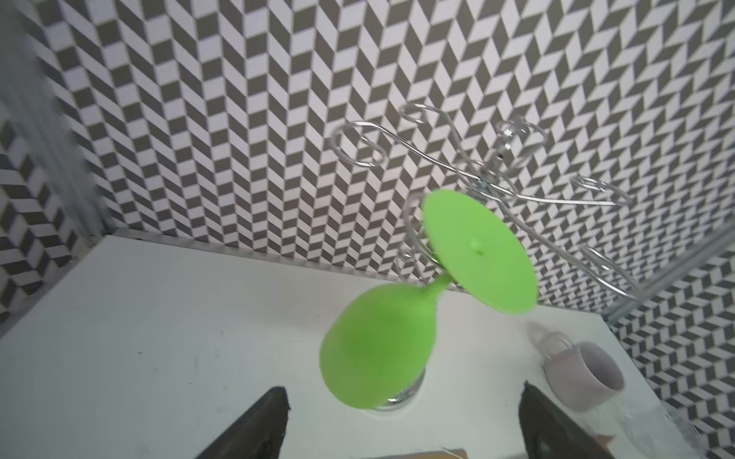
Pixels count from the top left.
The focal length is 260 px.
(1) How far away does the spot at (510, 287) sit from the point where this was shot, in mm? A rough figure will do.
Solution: 135
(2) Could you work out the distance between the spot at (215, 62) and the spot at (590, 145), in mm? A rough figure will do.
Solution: 551
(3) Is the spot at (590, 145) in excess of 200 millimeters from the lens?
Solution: yes
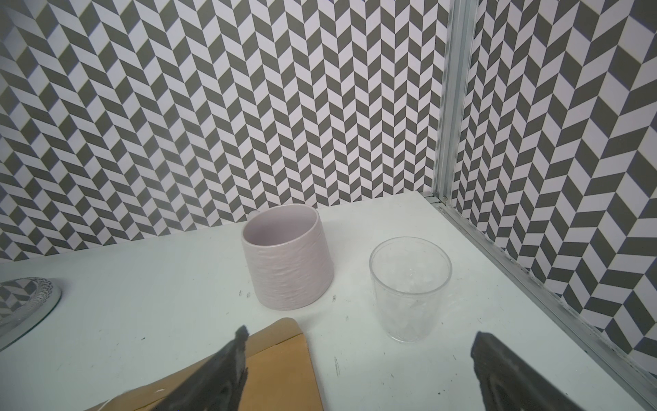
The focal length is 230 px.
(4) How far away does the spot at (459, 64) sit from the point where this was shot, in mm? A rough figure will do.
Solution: 376
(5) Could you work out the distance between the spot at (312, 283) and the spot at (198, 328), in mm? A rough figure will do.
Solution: 134
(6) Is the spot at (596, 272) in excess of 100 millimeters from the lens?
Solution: yes
